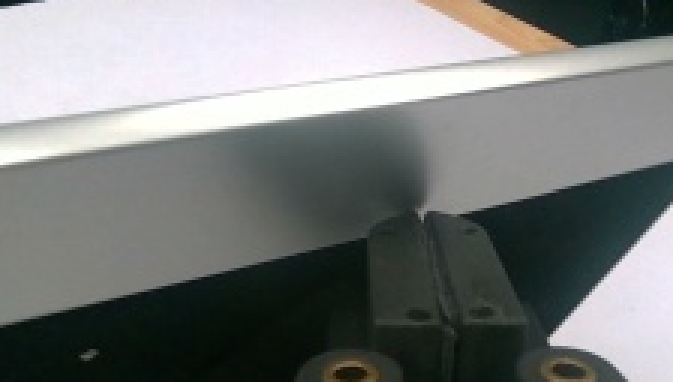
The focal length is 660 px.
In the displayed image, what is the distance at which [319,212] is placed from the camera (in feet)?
0.33

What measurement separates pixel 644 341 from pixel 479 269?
207 mm

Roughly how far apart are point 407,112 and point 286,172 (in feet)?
0.09

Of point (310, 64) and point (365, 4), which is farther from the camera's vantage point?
point (365, 4)

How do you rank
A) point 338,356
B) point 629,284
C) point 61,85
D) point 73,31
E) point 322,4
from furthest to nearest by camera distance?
point 322,4 > point 73,31 > point 61,85 > point 629,284 > point 338,356

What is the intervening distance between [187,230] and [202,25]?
0.36m

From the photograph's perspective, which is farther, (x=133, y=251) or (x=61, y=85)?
(x=61, y=85)

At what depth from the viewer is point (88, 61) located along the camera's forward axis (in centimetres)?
39.1

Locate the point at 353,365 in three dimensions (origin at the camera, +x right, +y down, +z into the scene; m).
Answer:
(0.002, 0.019, 0.069)

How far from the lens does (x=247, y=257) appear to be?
119 millimetres

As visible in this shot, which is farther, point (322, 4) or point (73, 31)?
point (322, 4)

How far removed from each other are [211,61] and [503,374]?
0.36m

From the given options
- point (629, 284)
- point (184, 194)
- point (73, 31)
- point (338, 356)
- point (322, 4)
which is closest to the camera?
point (338, 356)

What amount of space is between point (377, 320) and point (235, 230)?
0.143 ft

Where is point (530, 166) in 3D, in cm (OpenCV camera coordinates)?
(3.9, -0.5, 13.1)

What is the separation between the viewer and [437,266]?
0.296ft

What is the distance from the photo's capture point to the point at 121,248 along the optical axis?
104mm

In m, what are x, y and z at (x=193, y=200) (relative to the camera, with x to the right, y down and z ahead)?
(-0.022, 0.002, 0.103)

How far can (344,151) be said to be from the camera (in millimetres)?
89

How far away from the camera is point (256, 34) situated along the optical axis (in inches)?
17.48

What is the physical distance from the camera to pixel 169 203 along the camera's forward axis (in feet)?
0.33

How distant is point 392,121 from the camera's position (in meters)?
0.09

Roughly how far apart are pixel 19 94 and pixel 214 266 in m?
0.29
